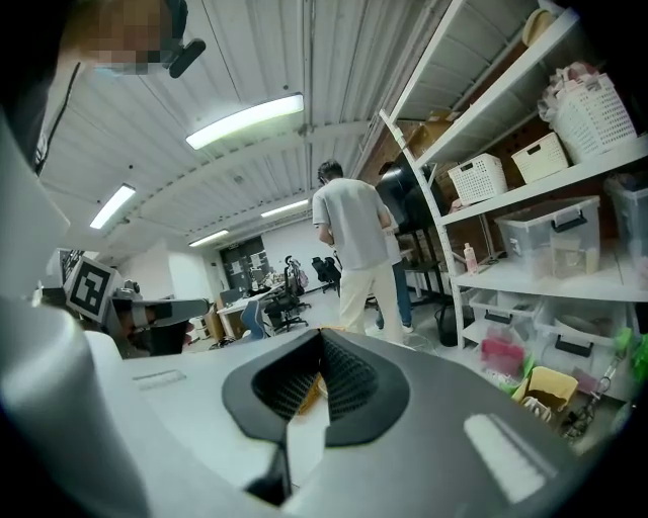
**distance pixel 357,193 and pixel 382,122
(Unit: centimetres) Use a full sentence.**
Pixel 357,193 and pixel 382,122 are 155.8 centimetres apart.

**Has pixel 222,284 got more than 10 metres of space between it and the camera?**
Nope

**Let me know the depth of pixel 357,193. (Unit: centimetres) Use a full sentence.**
Seen from the camera, pixel 357,193 lies at a depth of 97.3 centimetres.

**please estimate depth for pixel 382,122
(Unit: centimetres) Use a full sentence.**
In this image, the depth of pixel 382,122 is roughly 156.6 centimetres.

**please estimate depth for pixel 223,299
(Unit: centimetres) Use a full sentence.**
The depth of pixel 223,299 is 214.3 centimetres.

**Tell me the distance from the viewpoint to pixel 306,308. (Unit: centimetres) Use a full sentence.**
Along the camera's viewing axis, pixel 306,308 is 345.0 centimetres out.

